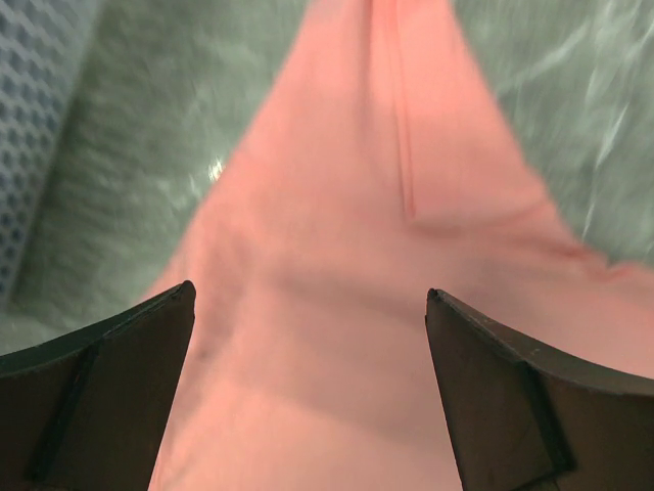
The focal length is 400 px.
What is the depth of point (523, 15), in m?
0.206
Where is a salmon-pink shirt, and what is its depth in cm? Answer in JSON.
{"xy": [337, 307], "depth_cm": 22.5}
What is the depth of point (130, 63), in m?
0.223
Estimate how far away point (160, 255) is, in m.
0.230
